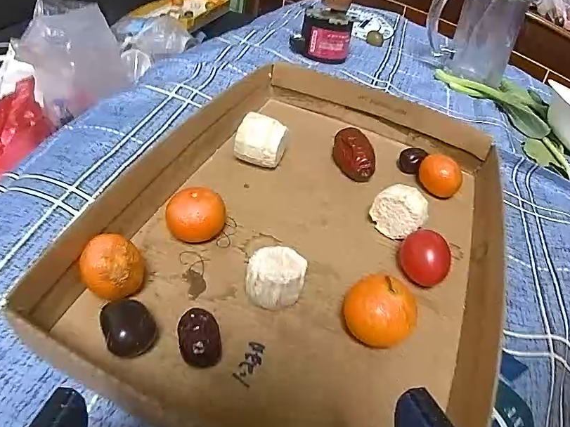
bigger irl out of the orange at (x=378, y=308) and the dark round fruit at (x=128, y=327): the orange
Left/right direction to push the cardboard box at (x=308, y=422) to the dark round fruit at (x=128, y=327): left.
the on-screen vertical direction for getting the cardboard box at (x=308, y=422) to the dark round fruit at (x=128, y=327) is up
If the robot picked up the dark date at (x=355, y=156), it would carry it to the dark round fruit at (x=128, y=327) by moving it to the left in the frame.
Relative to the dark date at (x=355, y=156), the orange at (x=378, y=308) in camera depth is closer.
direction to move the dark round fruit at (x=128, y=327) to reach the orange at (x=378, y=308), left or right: right
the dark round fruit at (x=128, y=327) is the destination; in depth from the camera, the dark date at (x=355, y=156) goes closer
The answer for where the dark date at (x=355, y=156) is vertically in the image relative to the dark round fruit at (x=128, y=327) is up.
